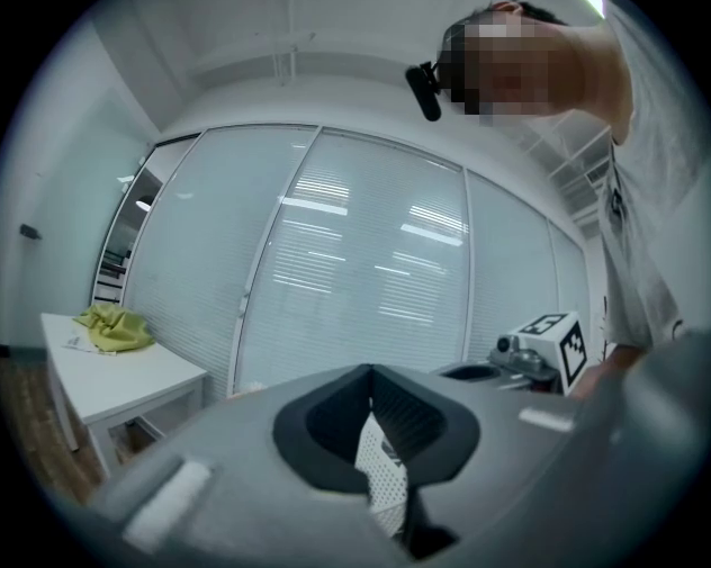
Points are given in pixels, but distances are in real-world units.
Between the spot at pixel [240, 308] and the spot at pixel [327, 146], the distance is 1163 mm.
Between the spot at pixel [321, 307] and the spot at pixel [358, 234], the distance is 424 mm.
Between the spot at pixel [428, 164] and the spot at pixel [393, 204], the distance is 518 mm.
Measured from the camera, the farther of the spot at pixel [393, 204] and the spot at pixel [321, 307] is the spot at pixel [393, 204].
